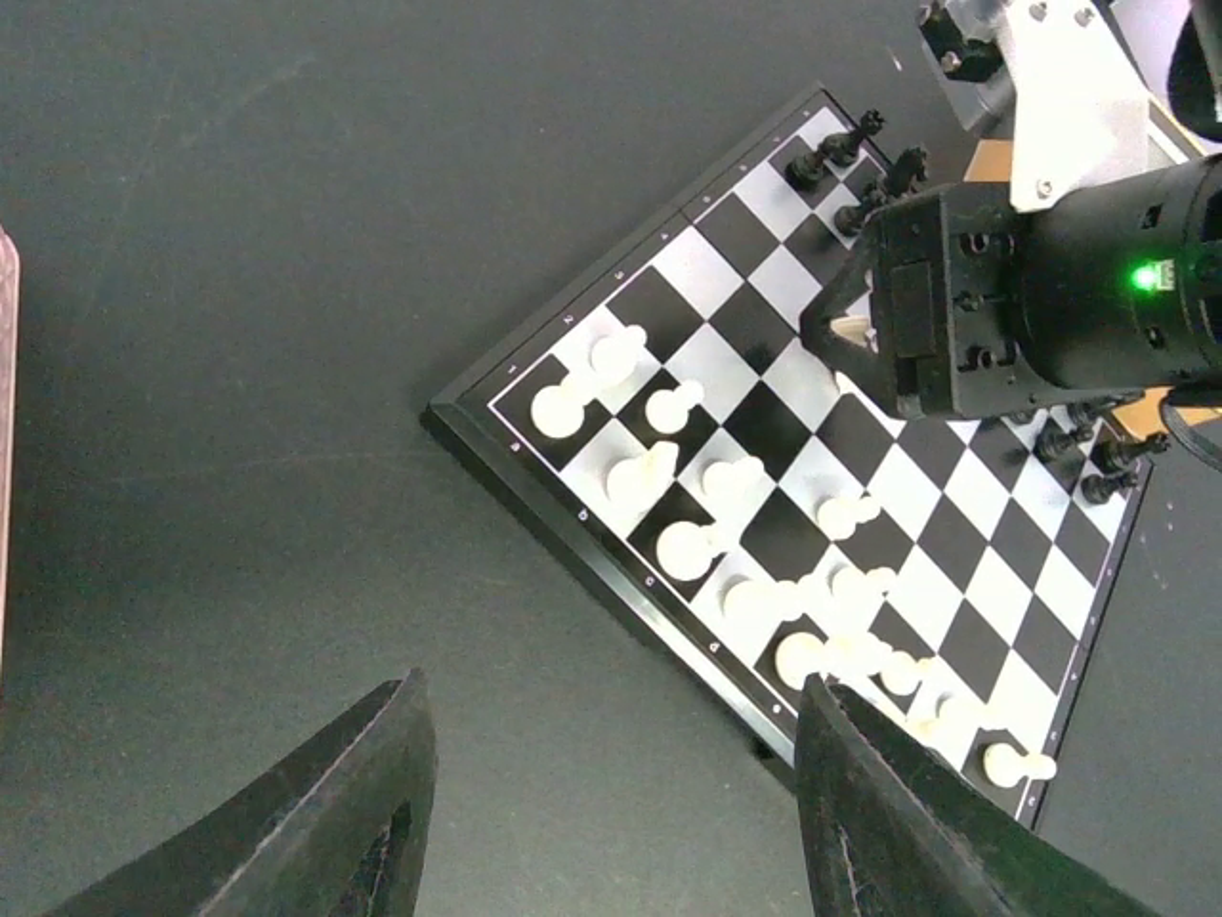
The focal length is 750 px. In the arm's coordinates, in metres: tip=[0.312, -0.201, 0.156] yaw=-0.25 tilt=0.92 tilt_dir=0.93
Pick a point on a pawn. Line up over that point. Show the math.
Pawn: at (669, 409)
Going straight down, the gripper lands at: (400, 743)
Offset right in the picture: about 0.077 m
Offset up in the picture: about 0.114 m
Picture right, in the arm's axes = (cos(yaw), sin(yaw)) = (cos(-0.25), sin(-0.25)) = (0.969, -0.247)
Picture up, in the arm's axes = (-sin(yaw), cos(yaw)) = (0.247, 0.969)
Move = offset right * picture right + offset up * picture up = 0.077 * (0.969, -0.247) + 0.114 * (0.247, 0.969) = (0.103, 0.091) m
Target = tip + move = (0.312, -0.201) + (0.103, 0.091) = (0.415, -0.110) m
Length of the move = sqrt(0.103^2 + 0.091^2) = 0.137 m
Lined up to begin with (within 0.02 m)? 0.137 >= 0.02, so no
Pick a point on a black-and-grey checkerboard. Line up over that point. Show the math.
Black-and-grey checkerboard: at (995, 543)
Going straight down, the gripper lands at: (400, 743)
Offset right in the picture: about 0.246 m
Offset up in the picture: about 0.087 m
Picture right, in the arm's axes = (cos(yaw), sin(yaw)) = (cos(-0.25), sin(-0.25)) = (0.969, -0.247)
Picture up, in the arm's axes = (-sin(yaw), cos(yaw)) = (0.247, 0.969)
Move = offset right * picture right + offset up * picture up = 0.246 * (0.969, -0.247) + 0.087 * (0.247, 0.969) = (0.260, 0.024) m
Target = tip + move = (0.312, -0.201) + (0.260, 0.024) = (0.572, -0.177) m
Length of the move = sqrt(0.260^2 + 0.024^2) = 0.261 m
Lined up to begin with (within 0.02 m)? 0.261 >= 0.02, so no
